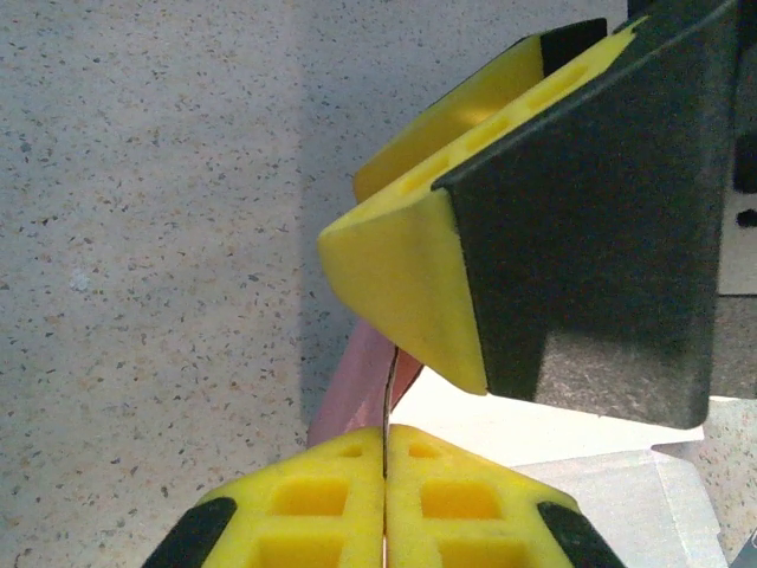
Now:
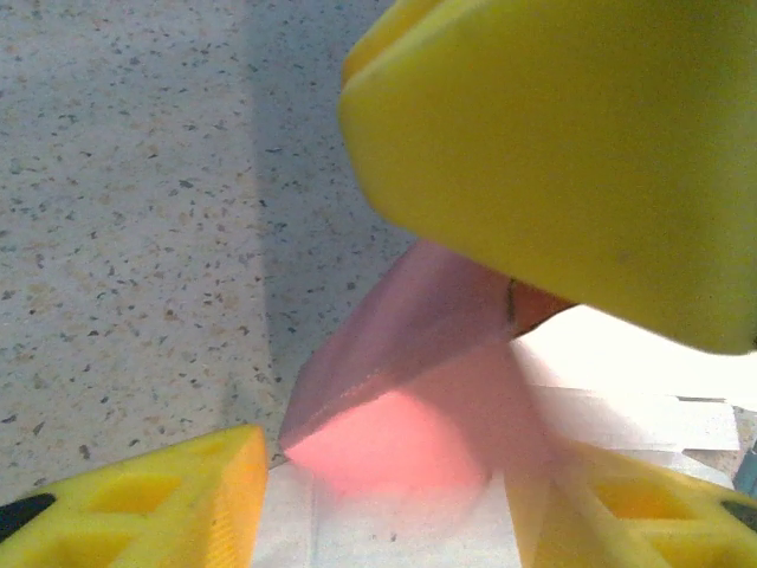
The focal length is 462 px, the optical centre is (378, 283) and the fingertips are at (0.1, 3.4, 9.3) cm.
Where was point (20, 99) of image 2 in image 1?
[139, 211]
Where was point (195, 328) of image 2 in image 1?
[252, 397]
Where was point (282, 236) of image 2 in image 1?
[325, 322]
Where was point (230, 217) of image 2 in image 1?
[285, 305]
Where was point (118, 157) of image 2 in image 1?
[204, 256]
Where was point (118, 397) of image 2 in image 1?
[191, 449]
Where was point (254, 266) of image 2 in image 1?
[301, 348]
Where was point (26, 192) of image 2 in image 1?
[138, 284]
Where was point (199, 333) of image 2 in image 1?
[254, 401]
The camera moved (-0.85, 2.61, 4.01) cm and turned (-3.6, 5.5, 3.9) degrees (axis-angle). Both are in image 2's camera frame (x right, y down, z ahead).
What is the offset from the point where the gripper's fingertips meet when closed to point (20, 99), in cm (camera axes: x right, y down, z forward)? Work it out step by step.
In image 1: (139, 211)
Lens distortion: small
Without the rotation = (139, 211) rotated by (3.6, -5.5, -3.9) degrees = (71, 195)
Disparity in y = 195 - 99 = 96 px
Pixels from centre = 195 - 283 = -88 px
Depth = (focal length * move down - pixels from centre * move ahead) / disparity = (462 * 2.61 - (-88) * 4.01) / 96 = (1205.82 - (-352.88)) / 96 = 1558.7 / 96 = 16.2 cm
Right of the camera: about -12.7 cm
Down from the camera: about -6.5 cm
From the fingertips = (right, down, depth) - fingertips = (-12.7, -6.5, 16.2) - (0.1, 3.4, 9.3) = (-12.8, -9.9, 6.9) cm
Between the fingers? no
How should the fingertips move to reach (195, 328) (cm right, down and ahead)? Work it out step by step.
In image 1: (252, 397)
Lens distortion: small
Without the rotation = (252, 397) rotated by (3.6, -5.5, -3.9) degrees = (212, 380)
Disparity in y = 380 - 328 = 52 px
Pixels from centre = 380 - 283 = 97 px
Depth = (focal length * move down - pixels from centre * move ahead) / disparity = (462 * 2.61 - 97 * 4.01) / 52 = (1205.82 - 388.97) / 52 = 816.85 / 52 = 15.7 cm
Right of the camera = (x - centre x) * depth / focal length = (195 - 378) * 15.7 / 462 = -6.2 cm
Down from the camera = (y - centre y) * depth / focal length = (328 - 283) * 15.7 / 462 = 1.5 cm
From the fingertips = (right, down, depth) - fingertips = (-6.2, 1.5, 15.7) - (0.1, 3.4, 9.3) = (-6.3, -1.9, 6.4) cm
Between the fingers? no
